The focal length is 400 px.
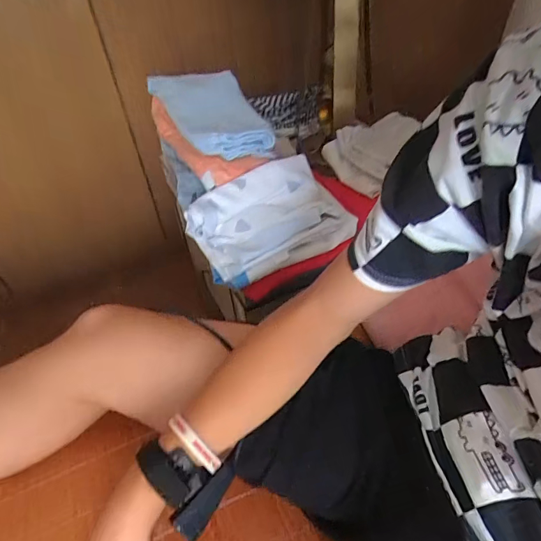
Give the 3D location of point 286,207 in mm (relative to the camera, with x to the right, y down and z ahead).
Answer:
(26, -105, 654)

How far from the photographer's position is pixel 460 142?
24.9 cm

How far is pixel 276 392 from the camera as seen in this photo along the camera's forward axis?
40.2cm

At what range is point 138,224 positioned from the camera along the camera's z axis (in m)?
1.717

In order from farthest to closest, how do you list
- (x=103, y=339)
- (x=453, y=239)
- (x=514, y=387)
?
(x=103, y=339)
(x=514, y=387)
(x=453, y=239)

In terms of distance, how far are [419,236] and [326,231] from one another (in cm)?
33.7

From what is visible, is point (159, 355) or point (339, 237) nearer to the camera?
point (159, 355)

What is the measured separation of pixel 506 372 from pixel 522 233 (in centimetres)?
16.1

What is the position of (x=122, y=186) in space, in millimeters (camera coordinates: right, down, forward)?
(-546, -309, 1457)

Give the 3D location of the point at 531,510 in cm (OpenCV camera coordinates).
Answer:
(19.3, 17.8, 29.4)

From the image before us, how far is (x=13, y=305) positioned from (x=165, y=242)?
0.663m

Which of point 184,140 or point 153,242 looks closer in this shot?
point 184,140

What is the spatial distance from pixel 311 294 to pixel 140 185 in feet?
4.022

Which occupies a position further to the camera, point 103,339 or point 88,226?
point 88,226

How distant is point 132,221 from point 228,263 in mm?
1199

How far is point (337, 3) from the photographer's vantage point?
65.7 centimetres

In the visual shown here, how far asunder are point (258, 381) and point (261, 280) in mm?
241

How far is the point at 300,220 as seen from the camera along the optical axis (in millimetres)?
629

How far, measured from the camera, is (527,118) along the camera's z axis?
21.4 cm

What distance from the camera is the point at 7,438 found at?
18.04 inches

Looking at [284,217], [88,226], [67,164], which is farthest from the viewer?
[88,226]

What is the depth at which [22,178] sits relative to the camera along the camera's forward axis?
55.97 inches

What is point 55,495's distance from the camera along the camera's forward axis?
0.481 meters
